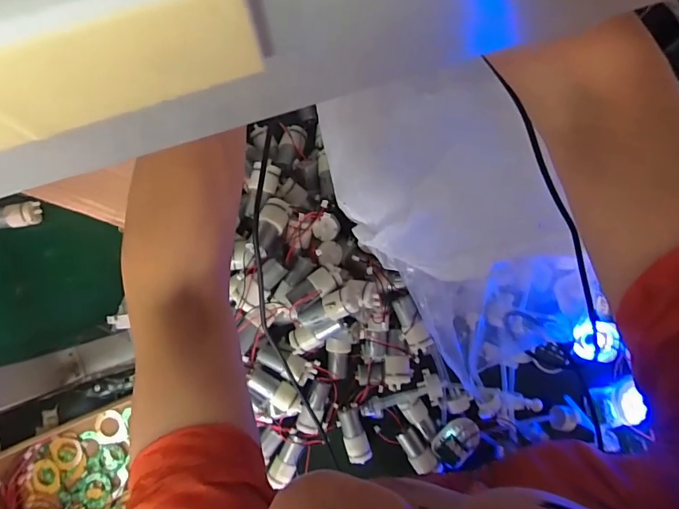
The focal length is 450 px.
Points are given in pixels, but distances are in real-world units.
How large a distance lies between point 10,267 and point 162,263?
40.0 centimetres

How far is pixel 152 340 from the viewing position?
267mm

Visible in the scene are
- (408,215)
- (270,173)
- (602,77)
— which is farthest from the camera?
(270,173)

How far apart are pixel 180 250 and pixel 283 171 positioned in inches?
10.64

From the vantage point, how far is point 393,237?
1.279 feet

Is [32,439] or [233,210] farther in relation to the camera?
[32,439]

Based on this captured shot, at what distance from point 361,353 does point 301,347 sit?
0.294 ft

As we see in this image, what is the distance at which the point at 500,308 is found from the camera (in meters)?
0.513

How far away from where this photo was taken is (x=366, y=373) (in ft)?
1.743

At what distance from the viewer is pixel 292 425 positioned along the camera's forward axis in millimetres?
526

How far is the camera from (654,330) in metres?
0.190

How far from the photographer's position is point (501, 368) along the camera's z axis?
54.5 centimetres

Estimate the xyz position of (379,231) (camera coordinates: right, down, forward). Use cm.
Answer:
(3.5, -2.0, 40.1)

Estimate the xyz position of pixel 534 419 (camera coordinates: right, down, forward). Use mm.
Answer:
(238, 201, 549)

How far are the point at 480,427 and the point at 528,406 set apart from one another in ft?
0.206

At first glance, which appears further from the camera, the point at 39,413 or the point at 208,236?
the point at 39,413

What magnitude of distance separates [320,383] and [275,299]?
124 mm

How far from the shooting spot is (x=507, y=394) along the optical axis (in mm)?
538

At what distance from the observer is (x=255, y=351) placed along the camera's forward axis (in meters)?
0.485

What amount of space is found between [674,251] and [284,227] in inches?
13.87

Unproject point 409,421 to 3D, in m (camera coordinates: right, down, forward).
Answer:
(0.082, 0.197, 0.533)

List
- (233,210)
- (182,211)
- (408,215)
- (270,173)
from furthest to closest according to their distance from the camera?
(270,173) → (408,215) → (233,210) → (182,211)

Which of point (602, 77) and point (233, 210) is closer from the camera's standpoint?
point (602, 77)
